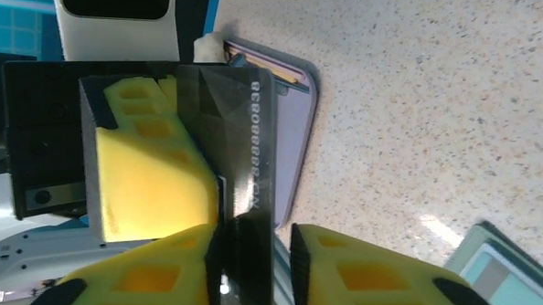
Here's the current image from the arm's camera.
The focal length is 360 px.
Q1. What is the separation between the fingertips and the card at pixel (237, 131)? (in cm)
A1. 3.2

